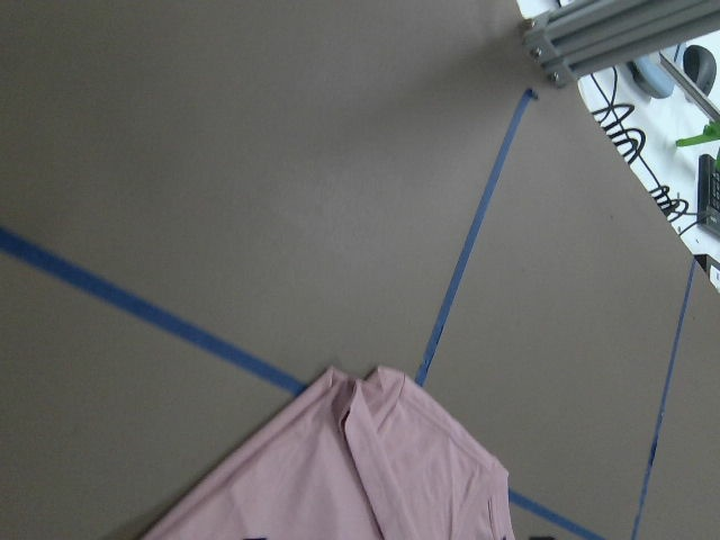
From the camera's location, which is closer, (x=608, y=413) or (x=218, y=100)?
(x=218, y=100)

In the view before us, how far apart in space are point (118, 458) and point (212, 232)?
0.13 meters

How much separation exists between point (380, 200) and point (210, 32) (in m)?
0.15

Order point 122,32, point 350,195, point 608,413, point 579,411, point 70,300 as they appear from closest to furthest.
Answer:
point 70,300
point 122,32
point 350,195
point 579,411
point 608,413

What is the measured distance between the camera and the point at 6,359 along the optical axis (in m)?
0.23

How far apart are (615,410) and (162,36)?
55.6 centimetres

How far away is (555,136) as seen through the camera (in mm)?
514

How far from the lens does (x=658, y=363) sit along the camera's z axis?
2.093ft

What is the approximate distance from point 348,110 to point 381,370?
7.15 inches

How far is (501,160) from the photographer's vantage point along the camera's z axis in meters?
0.46

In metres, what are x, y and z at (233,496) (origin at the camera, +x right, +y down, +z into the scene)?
(-0.072, 0.126, 0.296)

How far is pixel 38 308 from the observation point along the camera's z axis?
0.24m

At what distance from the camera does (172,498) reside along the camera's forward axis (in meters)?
0.28

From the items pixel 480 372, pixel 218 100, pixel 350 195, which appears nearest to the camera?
pixel 218 100

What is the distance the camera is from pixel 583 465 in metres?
0.53

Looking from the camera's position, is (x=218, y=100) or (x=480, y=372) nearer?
(x=218, y=100)

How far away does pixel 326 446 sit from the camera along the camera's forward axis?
336 millimetres

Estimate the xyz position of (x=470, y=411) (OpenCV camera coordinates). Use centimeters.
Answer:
(8.9, 11.2, 42.4)

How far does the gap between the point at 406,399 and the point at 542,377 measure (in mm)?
172

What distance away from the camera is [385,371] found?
1.214 ft

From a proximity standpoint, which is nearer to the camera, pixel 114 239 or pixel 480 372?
pixel 114 239

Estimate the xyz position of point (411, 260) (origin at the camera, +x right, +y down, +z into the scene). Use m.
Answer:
(0.038, -0.009, 0.390)

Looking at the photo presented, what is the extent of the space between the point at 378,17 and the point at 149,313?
264 millimetres
